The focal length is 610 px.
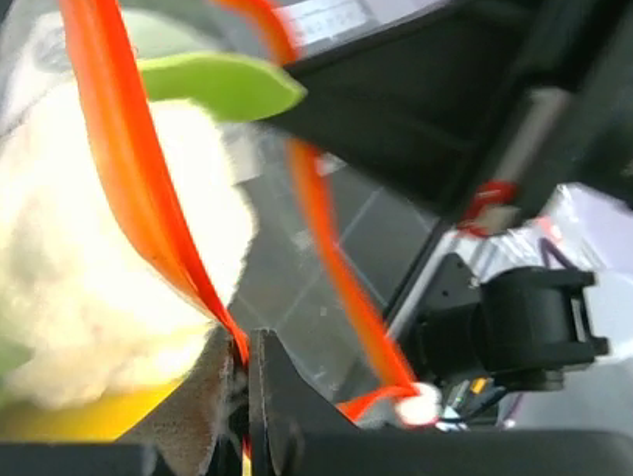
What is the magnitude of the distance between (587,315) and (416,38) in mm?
311

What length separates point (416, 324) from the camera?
1.765 feet

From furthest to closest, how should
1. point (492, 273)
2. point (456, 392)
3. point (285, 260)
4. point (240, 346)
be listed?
point (492, 273)
point (456, 392)
point (285, 260)
point (240, 346)

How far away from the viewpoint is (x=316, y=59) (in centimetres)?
20.4

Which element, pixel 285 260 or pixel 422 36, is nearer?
pixel 422 36

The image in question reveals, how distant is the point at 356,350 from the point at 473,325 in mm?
93

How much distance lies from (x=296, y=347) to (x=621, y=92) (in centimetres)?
33.1

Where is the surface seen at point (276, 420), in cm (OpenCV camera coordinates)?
(-0.6, 2.6, 8.5)

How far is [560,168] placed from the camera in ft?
0.581

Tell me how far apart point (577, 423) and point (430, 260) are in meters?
0.262

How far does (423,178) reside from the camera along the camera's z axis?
0.663 ft

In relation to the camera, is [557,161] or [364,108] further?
[364,108]

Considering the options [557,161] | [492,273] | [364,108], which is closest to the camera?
[557,161]

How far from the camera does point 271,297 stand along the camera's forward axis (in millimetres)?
459

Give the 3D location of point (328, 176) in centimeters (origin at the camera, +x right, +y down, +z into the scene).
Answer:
(1.0, -5.3, 53.5)

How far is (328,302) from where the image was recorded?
0.495m

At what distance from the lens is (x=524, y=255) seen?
2.255 ft

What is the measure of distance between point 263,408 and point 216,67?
0.437ft

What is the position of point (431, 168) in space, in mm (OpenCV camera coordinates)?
(36, -22, 200)

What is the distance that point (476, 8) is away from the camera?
0.585 feet

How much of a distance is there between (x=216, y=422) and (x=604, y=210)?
749 mm

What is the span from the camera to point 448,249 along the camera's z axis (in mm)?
607

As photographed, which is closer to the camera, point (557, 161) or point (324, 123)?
point (557, 161)
